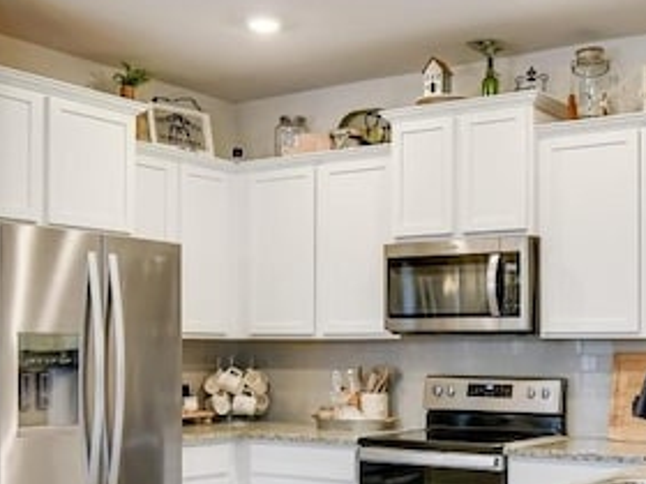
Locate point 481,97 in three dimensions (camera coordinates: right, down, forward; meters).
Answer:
(0.72, -0.66, 4.52)

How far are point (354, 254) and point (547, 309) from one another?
115 cm

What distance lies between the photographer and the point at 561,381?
4519 millimetres

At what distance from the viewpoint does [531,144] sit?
14.3ft

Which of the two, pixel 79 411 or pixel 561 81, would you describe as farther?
pixel 561 81

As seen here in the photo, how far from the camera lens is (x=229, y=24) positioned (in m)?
4.60

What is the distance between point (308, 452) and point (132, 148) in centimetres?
160

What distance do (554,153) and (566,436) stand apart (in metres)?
1.31

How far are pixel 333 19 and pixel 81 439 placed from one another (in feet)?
6.76

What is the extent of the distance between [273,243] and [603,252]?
1916mm

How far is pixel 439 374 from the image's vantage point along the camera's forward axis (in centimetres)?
501

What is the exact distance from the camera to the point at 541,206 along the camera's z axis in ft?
14.3

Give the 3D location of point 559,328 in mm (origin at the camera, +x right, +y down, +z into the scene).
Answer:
(1046, 380, 4275)

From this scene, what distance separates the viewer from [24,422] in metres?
3.84

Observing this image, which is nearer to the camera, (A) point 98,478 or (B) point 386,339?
(A) point 98,478

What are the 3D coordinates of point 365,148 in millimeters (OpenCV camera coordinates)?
(222, -463, 5031)

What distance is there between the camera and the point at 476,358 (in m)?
4.89

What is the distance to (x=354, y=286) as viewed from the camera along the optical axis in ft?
16.5

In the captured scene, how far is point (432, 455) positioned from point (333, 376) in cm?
137

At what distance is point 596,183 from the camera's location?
4.17 metres
